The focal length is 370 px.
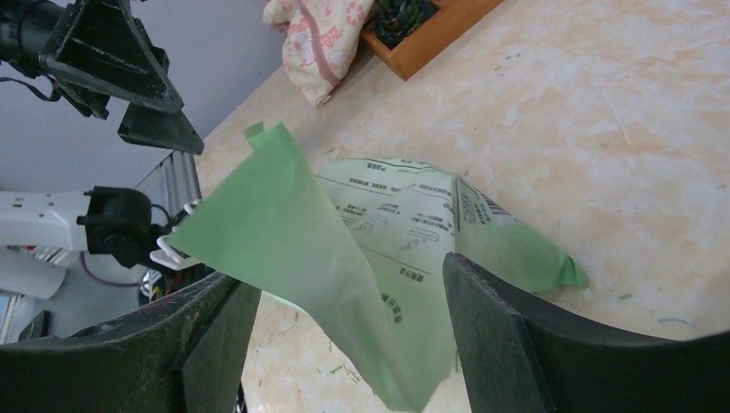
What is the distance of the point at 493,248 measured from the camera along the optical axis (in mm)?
256

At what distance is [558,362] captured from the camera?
66mm

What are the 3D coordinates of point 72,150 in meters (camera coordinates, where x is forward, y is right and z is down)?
(0.702, -0.559, -0.113)

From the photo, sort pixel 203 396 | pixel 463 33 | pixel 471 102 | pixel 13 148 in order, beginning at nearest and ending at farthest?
pixel 203 396, pixel 471 102, pixel 463 33, pixel 13 148

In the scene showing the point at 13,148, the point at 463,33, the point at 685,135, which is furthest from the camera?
the point at 13,148

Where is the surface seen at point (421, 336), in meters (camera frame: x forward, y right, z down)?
(0.186, 0.028, 0.064)

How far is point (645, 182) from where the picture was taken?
298 mm

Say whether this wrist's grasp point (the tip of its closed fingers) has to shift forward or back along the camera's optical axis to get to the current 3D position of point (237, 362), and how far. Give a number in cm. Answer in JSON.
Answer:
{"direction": "back", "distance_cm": 2.9}

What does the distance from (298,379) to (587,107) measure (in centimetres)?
39.2

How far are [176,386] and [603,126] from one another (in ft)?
1.255

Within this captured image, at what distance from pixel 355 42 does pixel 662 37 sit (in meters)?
0.354

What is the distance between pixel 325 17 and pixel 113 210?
39.1 centimetres

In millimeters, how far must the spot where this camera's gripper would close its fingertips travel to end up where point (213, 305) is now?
61

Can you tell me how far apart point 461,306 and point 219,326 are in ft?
0.250

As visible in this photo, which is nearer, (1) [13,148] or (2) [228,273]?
(2) [228,273]

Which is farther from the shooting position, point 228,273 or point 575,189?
point 575,189

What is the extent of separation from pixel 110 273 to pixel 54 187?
0.760ft

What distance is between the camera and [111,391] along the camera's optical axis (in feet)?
0.193

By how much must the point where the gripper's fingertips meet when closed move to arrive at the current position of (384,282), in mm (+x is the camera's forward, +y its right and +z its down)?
(71, 15, 23)

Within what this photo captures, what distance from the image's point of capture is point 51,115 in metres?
0.653

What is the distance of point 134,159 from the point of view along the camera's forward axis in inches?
30.14

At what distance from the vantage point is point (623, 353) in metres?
0.050

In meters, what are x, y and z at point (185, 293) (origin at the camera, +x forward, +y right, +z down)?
(0.101, -0.049, 0.023)

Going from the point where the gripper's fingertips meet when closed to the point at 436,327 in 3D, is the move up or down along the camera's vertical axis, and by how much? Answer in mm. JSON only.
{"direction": "down", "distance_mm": 39}

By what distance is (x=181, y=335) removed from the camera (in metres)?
0.082

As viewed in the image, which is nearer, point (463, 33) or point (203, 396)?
point (203, 396)

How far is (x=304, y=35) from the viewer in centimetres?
56.2
